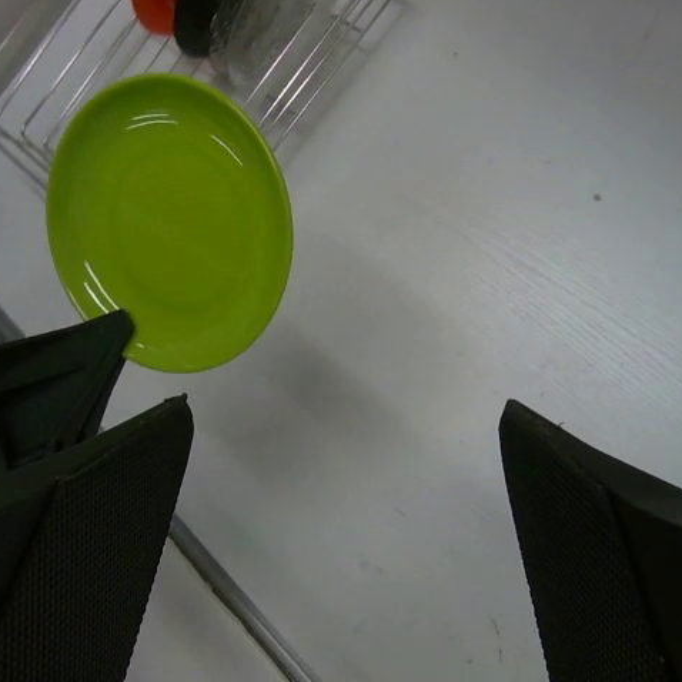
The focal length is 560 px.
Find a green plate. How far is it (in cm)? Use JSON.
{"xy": [170, 214], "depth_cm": 29.9}
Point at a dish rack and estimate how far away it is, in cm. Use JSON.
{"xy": [62, 74], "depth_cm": 71.3}
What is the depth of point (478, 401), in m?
0.49
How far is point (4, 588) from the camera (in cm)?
7.3
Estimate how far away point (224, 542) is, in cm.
53.2
